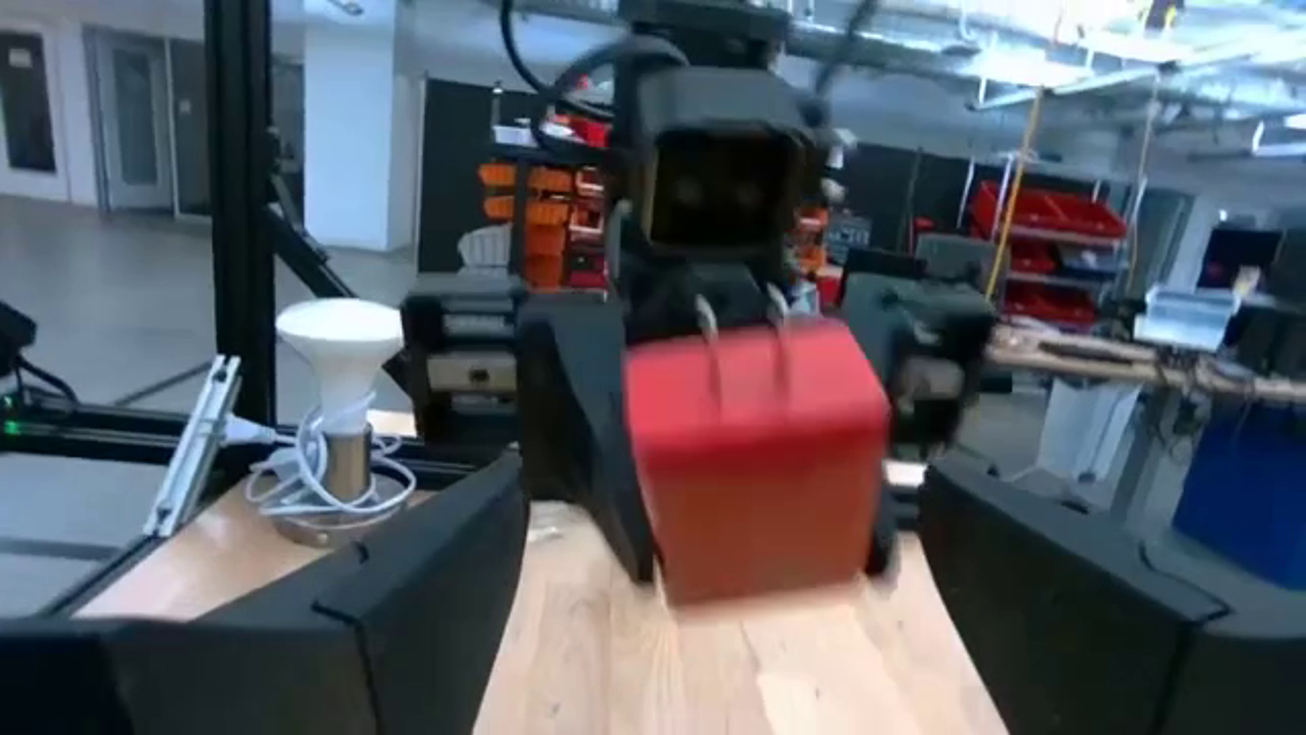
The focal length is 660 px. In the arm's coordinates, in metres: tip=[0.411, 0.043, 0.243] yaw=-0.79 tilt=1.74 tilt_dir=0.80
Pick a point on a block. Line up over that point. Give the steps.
Block: at (756, 460)
Where the gripper would land: (721, 484)
Gap right in the image ~ 0.006 m
Gap up in the image ~ 0.005 m
Image right, in the arm's axes = (cos(yaw), sin(yaw)) = (cos(-0.79), sin(-0.79)) = (0.704, -0.710)
Image up, in the arm's axes = (-sin(yaw), cos(yaw)) = (0.710, 0.704)
Move = gap right * image right + gap up * image up = 0.006 * (0.704, -0.710) + 0.005 * (0.710, 0.704) = (0.008, -0.001) m
New position = tip + move = (0.411, 0.043) + (0.008, -0.001) = (0.419, 0.042) m
Length of the move = sqrt(0.008**2 + (-0.001)**2) = 0.008 m
Lined up before moving (within 0.02 m)? 0.008 < 0.02, so yes
